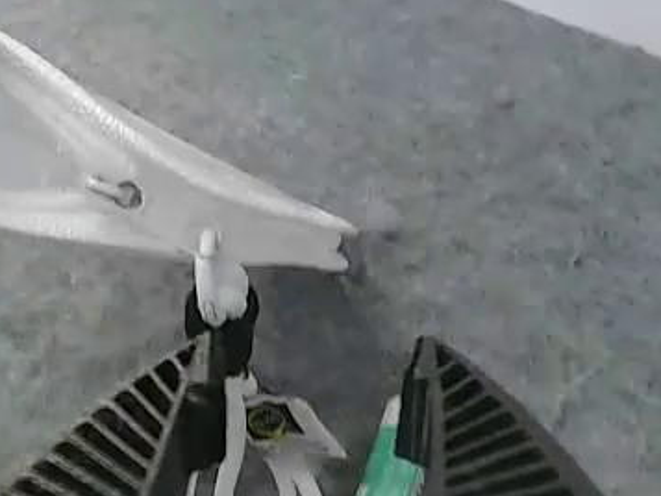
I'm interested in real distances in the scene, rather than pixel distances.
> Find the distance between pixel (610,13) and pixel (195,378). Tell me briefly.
I get 18.1 inches.
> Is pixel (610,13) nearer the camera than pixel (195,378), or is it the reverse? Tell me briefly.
The closer one is pixel (195,378).
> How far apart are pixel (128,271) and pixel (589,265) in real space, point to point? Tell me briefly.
It comes to 7.9 inches.
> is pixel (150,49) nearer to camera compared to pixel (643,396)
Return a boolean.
False
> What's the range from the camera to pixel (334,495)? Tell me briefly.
Depth: 11.5 inches.
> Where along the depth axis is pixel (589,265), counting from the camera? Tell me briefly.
Roughly 14.8 inches.
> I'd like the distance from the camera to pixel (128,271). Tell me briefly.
It's roughly 14.1 inches from the lens.
